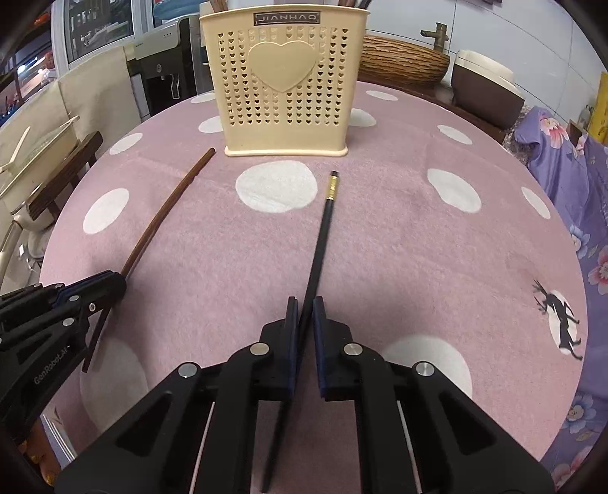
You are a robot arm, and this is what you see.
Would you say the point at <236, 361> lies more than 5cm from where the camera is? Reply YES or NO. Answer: YES.
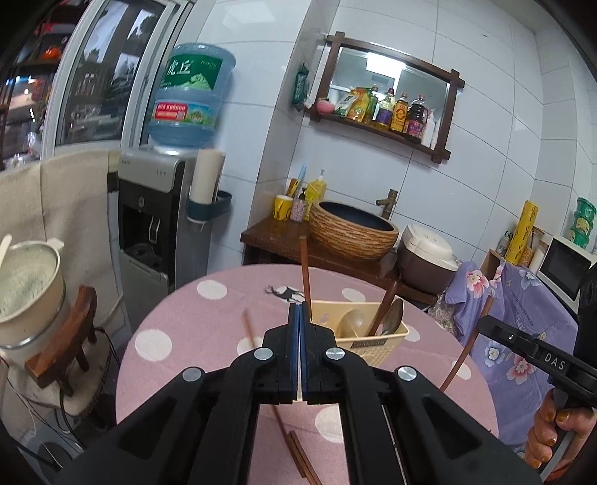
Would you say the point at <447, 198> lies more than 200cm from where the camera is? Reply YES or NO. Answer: NO.
